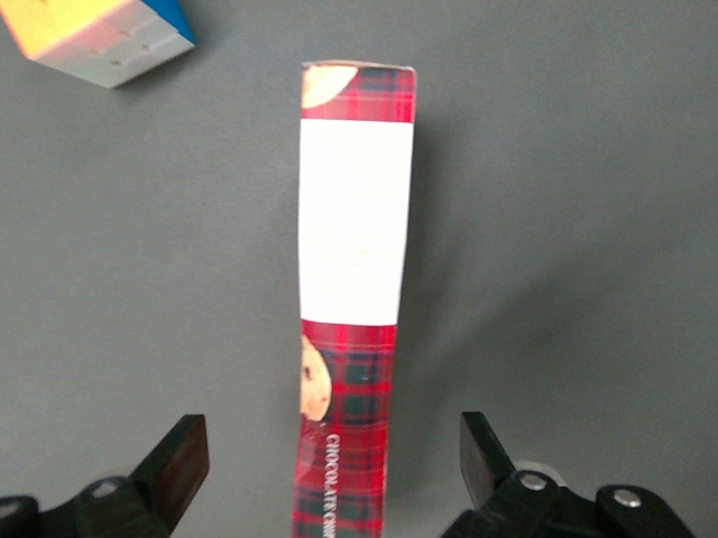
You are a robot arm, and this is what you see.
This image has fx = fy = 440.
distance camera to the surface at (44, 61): 18.9 centimeters
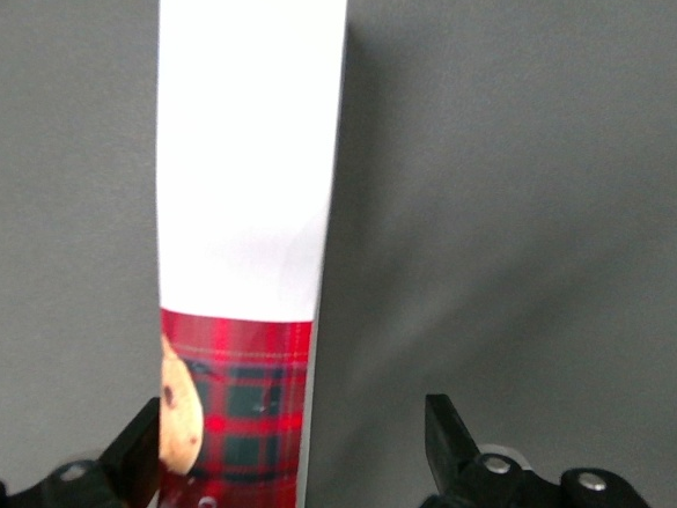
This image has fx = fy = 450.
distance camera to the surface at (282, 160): 9.7 centimeters
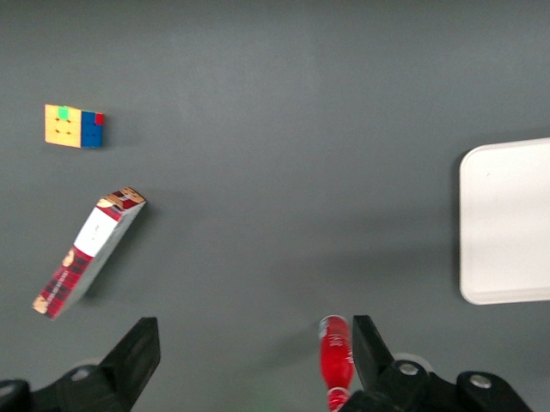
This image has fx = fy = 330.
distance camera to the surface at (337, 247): 57.2 centimeters
